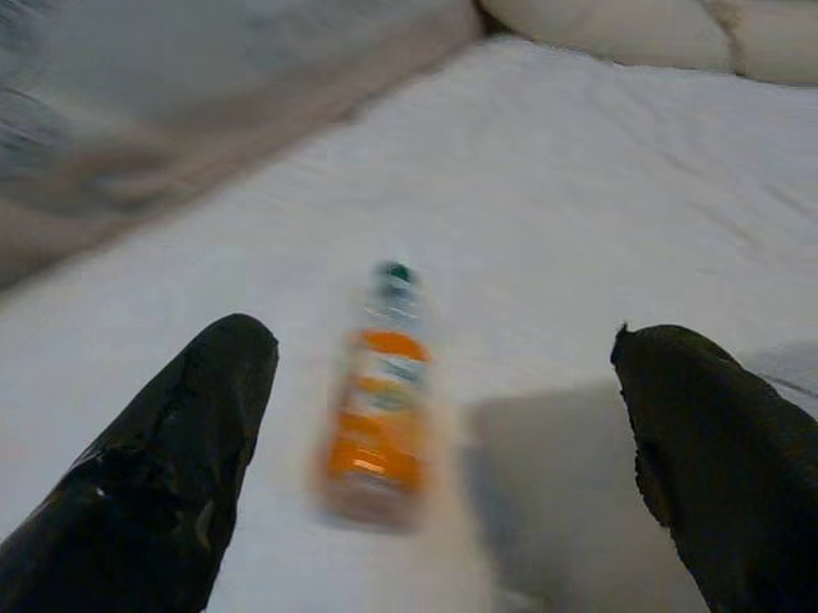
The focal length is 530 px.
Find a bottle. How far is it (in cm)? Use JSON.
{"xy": [373, 460], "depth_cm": 24.4}
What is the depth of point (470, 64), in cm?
84.6
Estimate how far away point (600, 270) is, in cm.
45.8
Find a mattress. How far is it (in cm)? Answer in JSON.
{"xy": [566, 194], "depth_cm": 55.3}
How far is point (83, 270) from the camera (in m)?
0.405
